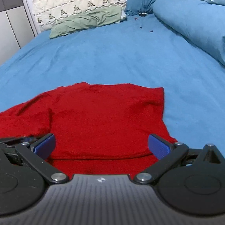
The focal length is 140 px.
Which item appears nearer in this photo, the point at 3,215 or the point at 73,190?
the point at 3,215

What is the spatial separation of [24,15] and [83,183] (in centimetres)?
176.3

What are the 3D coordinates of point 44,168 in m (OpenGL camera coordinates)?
(-0.036, -0.030, -0.067)

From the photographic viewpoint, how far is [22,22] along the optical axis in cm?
112.5

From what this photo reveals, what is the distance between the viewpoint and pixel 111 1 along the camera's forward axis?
118.3cm

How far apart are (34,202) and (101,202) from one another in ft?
0.088

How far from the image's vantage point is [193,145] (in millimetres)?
228

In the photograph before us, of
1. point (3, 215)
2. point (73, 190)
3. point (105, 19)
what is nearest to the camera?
point (3, 215)

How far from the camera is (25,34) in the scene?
1.208m

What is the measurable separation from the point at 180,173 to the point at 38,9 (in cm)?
173.2

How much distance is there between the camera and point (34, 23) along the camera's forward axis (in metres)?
1.175

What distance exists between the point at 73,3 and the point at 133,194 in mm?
1642

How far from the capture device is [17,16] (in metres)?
1.071

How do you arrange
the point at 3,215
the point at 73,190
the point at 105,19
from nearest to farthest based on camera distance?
the point at 3,215 < the point at 73,190 < the point at 105,19

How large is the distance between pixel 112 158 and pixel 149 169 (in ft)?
0.521

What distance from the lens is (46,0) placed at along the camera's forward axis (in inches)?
41.75

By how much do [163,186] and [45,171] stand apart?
58mm

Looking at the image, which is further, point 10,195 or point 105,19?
point 105,19

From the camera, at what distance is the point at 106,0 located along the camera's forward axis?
1175mm

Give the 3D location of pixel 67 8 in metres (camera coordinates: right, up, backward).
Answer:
(-0.453, 1.088, -1.160)

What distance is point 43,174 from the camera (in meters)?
0.062

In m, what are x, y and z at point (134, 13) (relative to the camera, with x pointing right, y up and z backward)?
(0.224, 0.915, -1.109)

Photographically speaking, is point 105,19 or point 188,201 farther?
point 105,19
